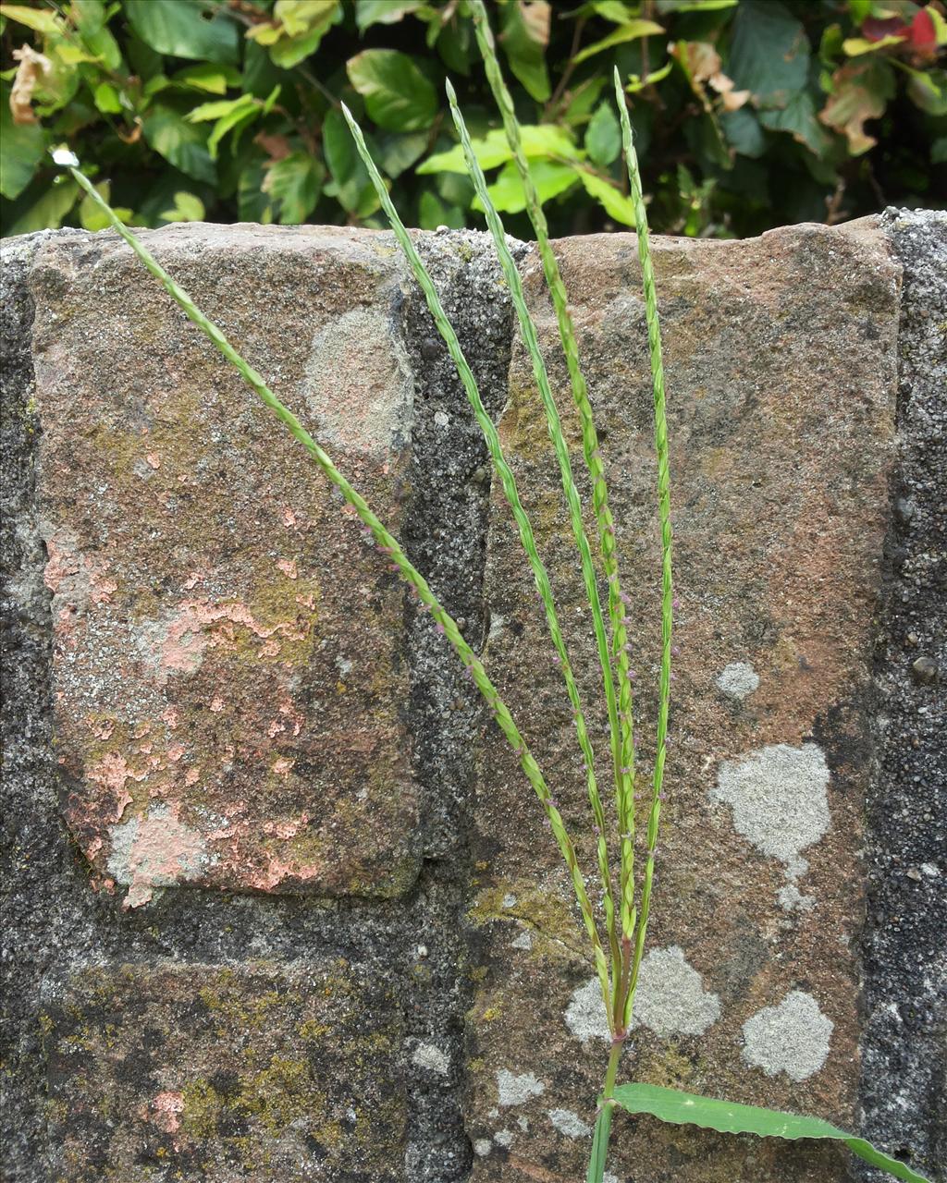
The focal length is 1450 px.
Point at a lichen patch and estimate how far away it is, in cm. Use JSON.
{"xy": [778, 799], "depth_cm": 24.1}
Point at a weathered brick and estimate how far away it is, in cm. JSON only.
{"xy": [731, 706], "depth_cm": 24.3}
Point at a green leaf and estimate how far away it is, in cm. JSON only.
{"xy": [502, 149], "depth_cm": 33.8}
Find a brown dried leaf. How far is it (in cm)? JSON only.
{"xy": [28, 83], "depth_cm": 36.0}
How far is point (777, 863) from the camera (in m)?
0.241
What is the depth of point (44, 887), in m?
0.266
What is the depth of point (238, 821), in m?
0.254
